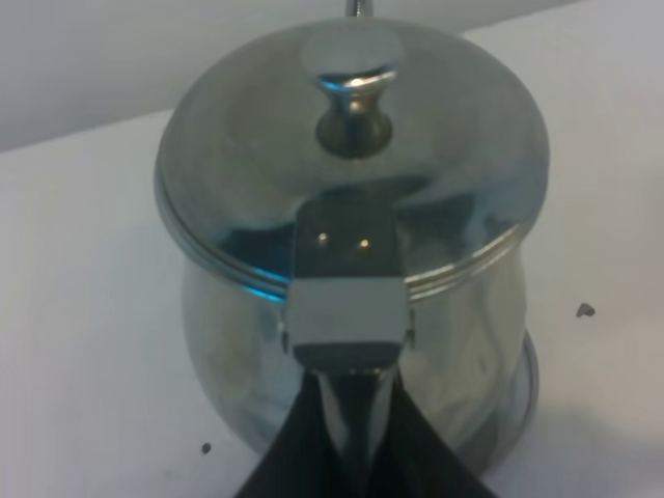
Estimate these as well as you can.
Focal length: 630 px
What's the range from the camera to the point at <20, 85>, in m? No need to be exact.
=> 0.36 metres
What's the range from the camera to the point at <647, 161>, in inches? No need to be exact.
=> 11 inches
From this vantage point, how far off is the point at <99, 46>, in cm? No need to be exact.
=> 35 centimetres
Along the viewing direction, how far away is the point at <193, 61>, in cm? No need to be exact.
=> 37 centimetres
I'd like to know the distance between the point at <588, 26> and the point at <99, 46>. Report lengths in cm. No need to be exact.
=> 28 centimetres
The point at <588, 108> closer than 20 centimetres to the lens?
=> no
